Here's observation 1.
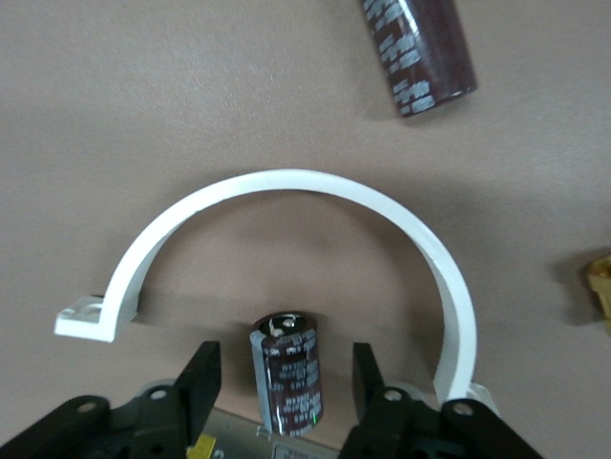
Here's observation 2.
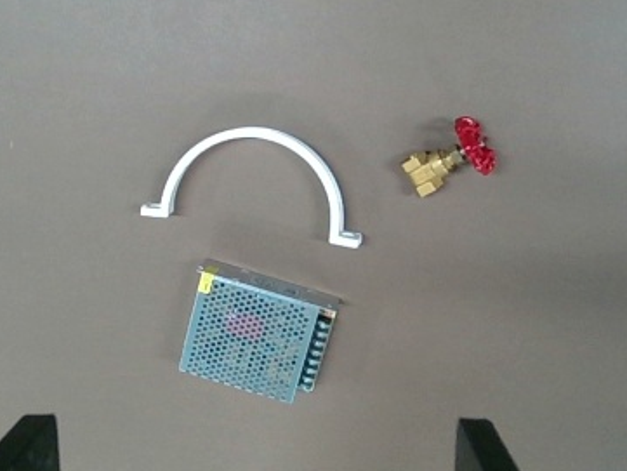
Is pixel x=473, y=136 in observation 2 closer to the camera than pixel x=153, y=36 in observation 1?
No.
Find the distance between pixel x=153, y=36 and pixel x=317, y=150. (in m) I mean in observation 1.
0.082
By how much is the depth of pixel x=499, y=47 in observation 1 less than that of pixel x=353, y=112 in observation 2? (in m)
0.436
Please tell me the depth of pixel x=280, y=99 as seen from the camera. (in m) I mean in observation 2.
0.591
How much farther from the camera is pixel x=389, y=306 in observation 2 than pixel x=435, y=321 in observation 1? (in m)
0.449
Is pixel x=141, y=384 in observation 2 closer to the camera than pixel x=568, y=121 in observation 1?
No.
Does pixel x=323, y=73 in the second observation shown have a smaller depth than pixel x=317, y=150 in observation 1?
No.
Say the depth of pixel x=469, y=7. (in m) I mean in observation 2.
0.558
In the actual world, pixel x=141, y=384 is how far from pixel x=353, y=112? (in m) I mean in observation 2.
0.337
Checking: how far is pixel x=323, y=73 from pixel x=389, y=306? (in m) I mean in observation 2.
0.220
